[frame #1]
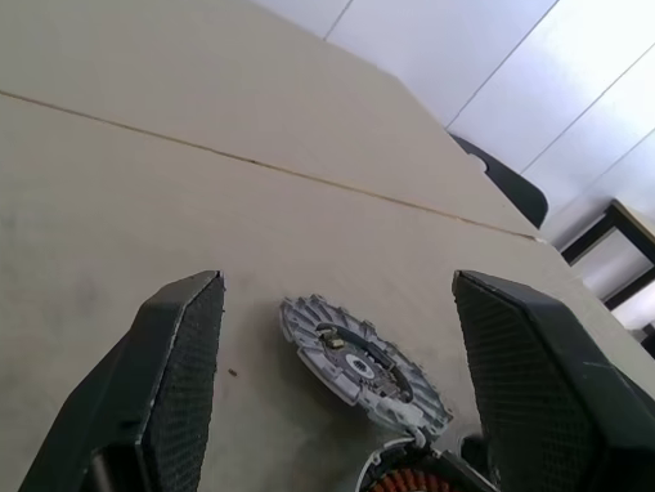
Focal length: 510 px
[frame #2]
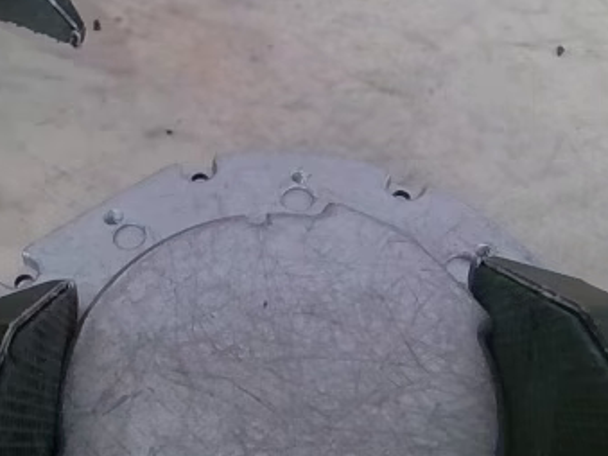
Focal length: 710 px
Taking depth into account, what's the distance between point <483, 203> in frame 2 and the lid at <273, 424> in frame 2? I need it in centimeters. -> 8.4cm
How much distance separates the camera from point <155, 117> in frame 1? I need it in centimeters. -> 29.4cm
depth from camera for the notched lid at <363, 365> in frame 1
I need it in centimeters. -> 22.1cm
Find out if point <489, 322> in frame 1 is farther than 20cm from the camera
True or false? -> false
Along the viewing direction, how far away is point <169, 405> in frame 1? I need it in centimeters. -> 6.6cm
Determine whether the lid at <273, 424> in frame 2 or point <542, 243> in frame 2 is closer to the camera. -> the lid at <273, 424> in frame 2
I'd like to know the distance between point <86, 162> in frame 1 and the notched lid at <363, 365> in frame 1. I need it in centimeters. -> 15.6cm
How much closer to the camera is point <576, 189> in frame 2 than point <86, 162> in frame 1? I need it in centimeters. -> 7.1cm
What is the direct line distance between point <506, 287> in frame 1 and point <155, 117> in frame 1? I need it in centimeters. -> 25.7cm
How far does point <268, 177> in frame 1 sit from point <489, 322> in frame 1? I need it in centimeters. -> 25.3cm
